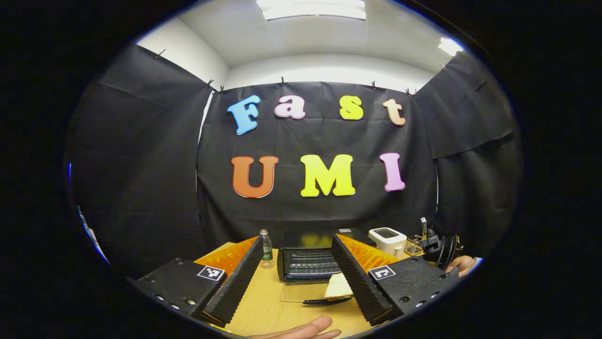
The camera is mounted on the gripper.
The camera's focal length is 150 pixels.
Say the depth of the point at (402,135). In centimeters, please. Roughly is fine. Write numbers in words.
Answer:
Eighty-seven centimetres.
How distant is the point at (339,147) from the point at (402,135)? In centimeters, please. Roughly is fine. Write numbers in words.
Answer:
Fifty centimetres.
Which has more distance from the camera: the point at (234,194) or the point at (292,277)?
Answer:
The point at (234,194).
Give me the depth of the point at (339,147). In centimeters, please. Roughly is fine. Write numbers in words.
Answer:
Ninety-four centimetres.
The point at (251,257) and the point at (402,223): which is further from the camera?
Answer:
The point at (402,223).
